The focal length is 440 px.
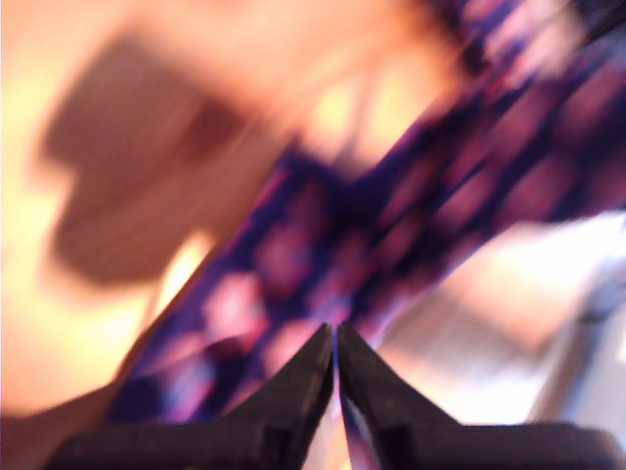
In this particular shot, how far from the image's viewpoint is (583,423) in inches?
13.22

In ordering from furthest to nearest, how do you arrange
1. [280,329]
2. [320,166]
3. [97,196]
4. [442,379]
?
1. [442,379]
2. [320,166]
3. [280,329]
4. [97,196]

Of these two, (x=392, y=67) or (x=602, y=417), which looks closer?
(x=392, y=67)

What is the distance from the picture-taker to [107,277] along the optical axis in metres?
0.15

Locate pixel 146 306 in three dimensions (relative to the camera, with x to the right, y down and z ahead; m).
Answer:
(-0.061, 0.022, 0.152)

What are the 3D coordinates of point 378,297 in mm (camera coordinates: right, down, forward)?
(27, 26, 218)

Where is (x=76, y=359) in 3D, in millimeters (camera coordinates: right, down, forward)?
(-76, 36, 138)

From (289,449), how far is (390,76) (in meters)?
0.22

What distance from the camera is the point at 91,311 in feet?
0.47

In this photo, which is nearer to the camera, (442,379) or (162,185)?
(162,185)

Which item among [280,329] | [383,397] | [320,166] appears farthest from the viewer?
[320,166]

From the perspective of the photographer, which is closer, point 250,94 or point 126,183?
point 126,183

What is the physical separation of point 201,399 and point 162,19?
0.14 metres

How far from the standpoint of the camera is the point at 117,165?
0.15 meters

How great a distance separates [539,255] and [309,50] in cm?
22.1

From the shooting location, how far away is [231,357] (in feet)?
0.55

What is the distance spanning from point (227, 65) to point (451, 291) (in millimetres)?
168

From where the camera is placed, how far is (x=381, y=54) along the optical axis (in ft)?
0.82

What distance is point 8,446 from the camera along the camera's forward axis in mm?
124

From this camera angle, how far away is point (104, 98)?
0.506 ft

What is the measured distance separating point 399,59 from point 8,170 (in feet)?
0.67

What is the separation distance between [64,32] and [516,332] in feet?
0.94

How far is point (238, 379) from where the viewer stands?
16.8 centimetres
